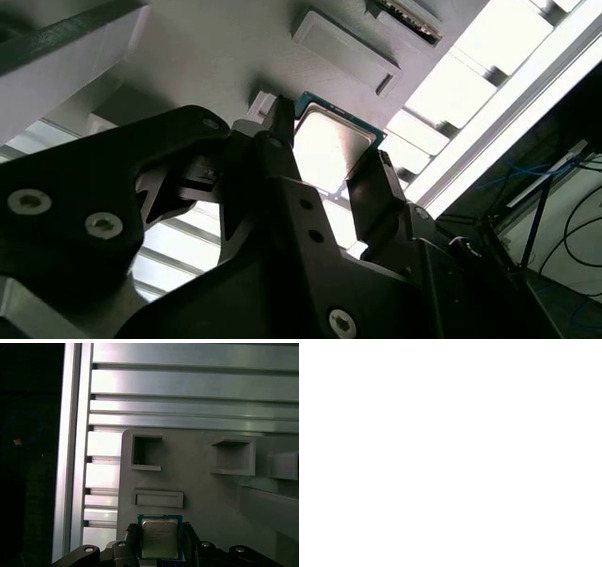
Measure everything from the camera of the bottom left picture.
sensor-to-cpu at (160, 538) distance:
144 millimetres
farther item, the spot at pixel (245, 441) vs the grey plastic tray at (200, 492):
the grey plastic tray at (200, 492)
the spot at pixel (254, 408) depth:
231 millimetres
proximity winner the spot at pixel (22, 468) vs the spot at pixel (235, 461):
the spot at pixel (235, 461)
